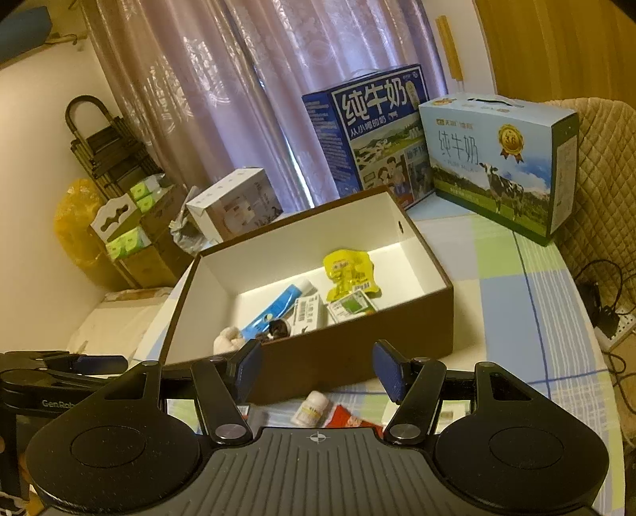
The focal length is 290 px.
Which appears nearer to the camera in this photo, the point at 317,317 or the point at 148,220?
the point at 317,317

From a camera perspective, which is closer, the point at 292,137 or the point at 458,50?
the point at 458,50

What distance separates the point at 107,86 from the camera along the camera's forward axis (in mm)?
1355

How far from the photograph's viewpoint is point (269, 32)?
1.025m

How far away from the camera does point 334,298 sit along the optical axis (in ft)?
1.474

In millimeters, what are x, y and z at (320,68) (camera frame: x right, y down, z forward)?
(14, -936, 1121)

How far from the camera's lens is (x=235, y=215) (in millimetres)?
657

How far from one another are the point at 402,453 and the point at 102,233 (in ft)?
5.383

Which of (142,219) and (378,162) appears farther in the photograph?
(142,219)

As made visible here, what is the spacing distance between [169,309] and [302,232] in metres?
0.360

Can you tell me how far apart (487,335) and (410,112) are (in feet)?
1.341

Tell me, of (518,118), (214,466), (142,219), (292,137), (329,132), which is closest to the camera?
(214,466)

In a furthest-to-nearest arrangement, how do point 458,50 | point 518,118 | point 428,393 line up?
point 458,50
point 518,118
point 428,393

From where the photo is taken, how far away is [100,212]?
123.3 cm

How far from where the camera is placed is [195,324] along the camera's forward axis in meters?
0.412

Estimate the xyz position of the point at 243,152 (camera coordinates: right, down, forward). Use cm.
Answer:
(-40.8, -67.6, 151.9)

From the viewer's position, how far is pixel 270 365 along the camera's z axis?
0.300 meters

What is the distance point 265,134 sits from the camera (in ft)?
4.627

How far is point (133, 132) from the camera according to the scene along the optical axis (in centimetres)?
158.9

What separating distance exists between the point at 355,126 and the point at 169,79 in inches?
59.16

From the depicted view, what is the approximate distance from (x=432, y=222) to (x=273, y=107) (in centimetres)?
115.3

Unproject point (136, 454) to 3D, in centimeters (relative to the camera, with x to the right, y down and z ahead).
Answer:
(-3.6, 3.6, 4.3)

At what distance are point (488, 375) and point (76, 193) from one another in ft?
5.997
